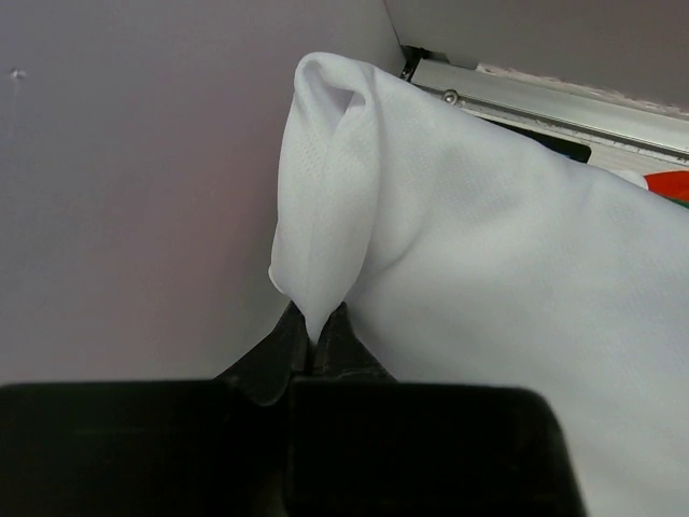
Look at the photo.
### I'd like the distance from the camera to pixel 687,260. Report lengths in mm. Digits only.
166

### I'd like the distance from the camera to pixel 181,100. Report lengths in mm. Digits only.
189

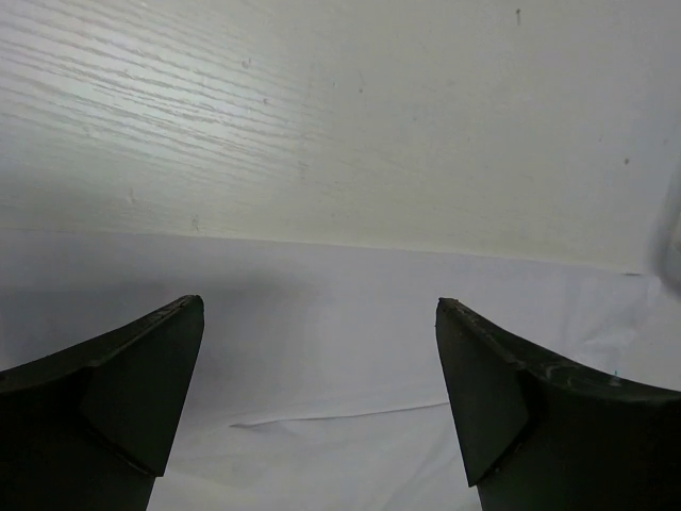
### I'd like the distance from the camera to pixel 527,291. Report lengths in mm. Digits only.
363

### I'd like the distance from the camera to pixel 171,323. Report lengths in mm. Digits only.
122

